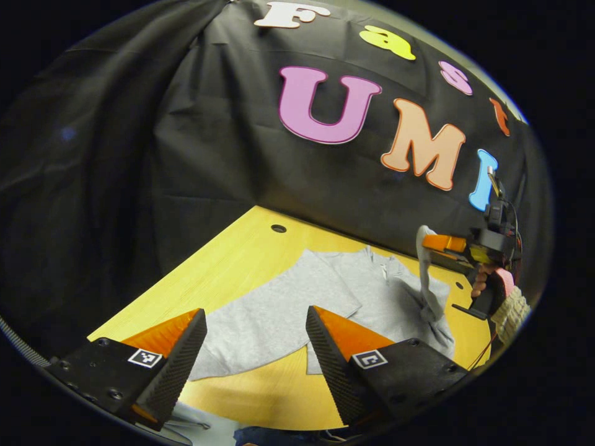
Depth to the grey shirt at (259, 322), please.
30.4 centimetres

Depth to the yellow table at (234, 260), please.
44.4 centimetres

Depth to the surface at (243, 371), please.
20.7 centimetres

